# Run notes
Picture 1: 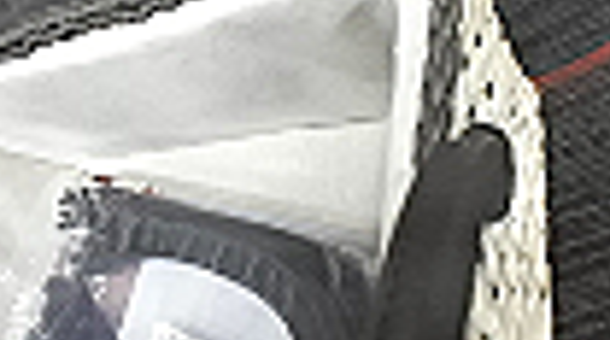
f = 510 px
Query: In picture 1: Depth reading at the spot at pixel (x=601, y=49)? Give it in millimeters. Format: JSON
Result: {"result_mm": 271}
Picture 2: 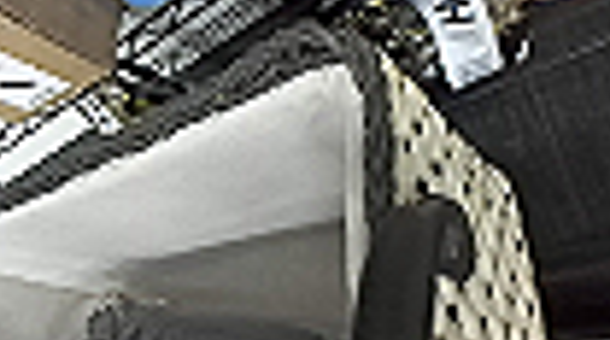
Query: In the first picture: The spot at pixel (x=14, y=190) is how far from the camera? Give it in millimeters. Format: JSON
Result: {"result_mm": 385}
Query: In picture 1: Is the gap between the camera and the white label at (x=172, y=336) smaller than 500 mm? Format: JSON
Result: {"result": true}
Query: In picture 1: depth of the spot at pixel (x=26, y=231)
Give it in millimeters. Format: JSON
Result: {"result_mm": 388}
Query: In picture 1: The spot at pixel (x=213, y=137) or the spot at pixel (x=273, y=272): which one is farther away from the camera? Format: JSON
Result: {"result": "spot at pixel (x=213, y=137)"}
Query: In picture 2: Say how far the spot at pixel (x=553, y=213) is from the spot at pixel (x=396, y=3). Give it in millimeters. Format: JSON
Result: {"result_mm": 366}
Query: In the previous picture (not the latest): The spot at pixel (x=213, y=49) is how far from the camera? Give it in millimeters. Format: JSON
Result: {"result_mm": 213}
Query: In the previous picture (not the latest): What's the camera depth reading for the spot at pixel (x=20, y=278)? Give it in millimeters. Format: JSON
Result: {"result_mm": 379}
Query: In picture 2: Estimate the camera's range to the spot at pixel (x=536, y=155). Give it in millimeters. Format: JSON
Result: {"result_mm": 716}
